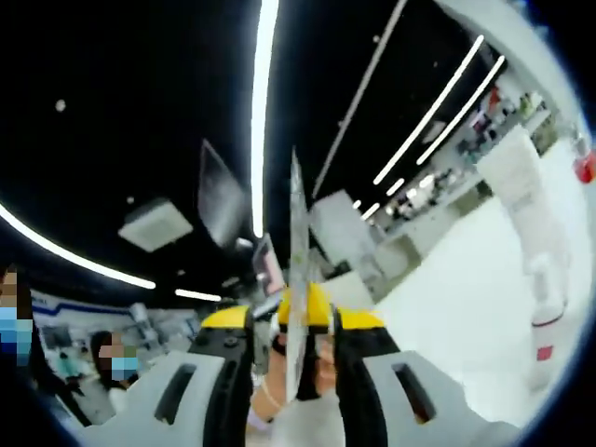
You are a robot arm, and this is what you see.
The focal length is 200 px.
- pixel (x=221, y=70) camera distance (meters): 1.40
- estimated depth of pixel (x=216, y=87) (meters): 1.54
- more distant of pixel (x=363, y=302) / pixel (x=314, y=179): pixel (x=314, y=179)
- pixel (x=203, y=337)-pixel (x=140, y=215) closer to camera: pixel (x=203, y=337)
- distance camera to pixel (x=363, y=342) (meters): 0.07
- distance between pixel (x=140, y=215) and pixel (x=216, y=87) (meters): 1.87
